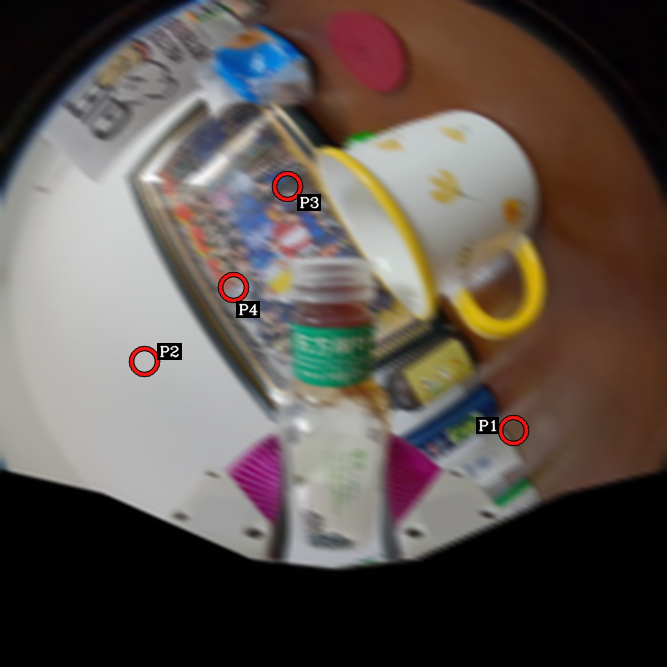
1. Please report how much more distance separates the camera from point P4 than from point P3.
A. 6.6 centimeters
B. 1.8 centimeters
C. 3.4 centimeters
A
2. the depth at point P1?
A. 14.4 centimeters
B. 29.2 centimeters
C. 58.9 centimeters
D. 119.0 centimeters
B
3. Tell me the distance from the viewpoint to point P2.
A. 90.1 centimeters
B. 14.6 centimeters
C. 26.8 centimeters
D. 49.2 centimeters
D
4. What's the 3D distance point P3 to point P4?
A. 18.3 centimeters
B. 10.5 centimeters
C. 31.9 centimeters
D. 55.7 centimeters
A
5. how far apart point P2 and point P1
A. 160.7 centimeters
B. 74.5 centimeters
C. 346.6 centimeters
B
